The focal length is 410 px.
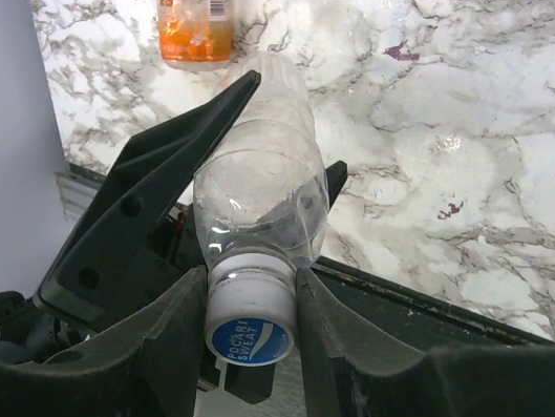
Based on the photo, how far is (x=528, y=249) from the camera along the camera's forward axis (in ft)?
1.074

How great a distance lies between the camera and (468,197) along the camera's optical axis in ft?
1.110

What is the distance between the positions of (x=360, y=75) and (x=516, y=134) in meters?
0.128

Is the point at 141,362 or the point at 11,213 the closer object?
the point at 141,362

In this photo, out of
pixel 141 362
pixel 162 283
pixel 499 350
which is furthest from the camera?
pixel 162 283

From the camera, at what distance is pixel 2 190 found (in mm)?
632

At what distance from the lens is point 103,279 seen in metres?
0.147

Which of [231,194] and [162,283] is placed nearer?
[231,194]

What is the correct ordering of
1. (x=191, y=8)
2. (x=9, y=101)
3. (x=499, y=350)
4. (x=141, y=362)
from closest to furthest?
(x=499, y=350) < (x=141, y=362) < (x=191, y=8) < (x=9, y=101)

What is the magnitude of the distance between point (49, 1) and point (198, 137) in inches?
20.18

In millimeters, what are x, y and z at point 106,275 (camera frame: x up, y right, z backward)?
(-25, -63, -148)

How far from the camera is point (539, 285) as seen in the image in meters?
0.332

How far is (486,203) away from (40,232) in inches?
27.32

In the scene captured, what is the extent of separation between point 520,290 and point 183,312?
12.99 inches

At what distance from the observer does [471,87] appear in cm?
30.7

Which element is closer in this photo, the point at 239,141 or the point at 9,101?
the point at 239,141

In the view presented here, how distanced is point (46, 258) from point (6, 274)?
0.227ft

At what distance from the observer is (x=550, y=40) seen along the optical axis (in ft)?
0.895

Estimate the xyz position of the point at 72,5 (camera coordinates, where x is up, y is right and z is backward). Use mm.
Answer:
(254, -257, -514)

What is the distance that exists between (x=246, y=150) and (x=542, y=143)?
240mm

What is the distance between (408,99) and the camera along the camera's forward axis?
1.100ft

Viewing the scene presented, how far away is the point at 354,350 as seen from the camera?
2.98 inches

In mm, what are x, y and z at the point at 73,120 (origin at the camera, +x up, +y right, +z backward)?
(132, -306, -612)
